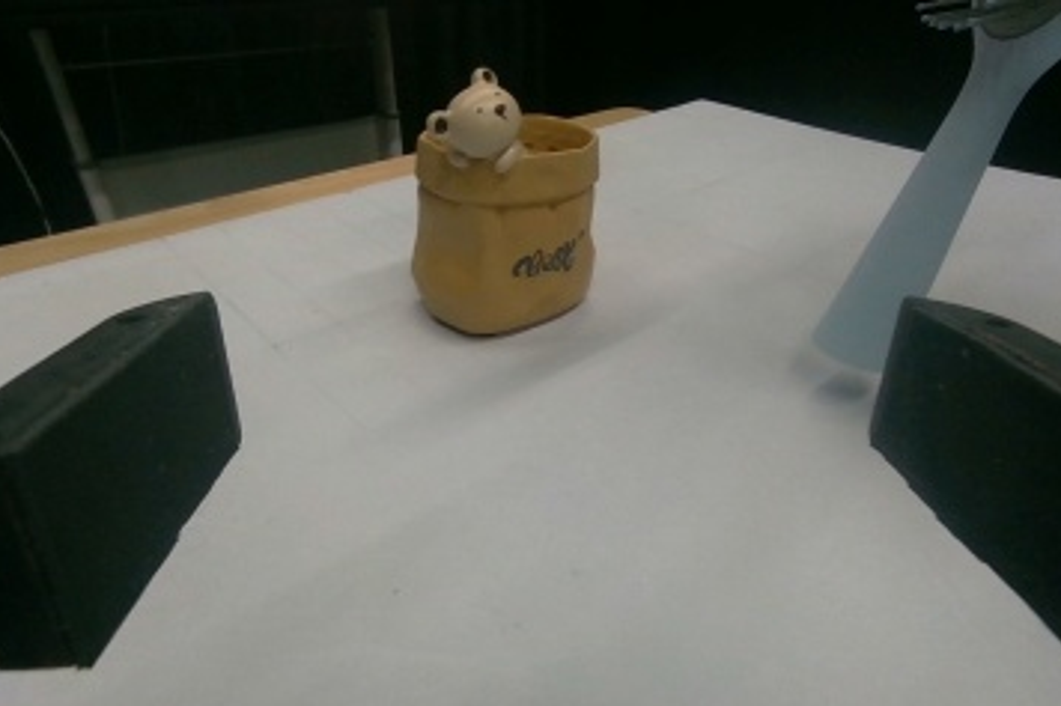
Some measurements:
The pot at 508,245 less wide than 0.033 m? no
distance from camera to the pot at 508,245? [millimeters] 261 mm
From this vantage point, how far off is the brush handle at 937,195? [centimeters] 20.8 cm
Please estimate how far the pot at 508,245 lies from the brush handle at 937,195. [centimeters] 15.0 cm
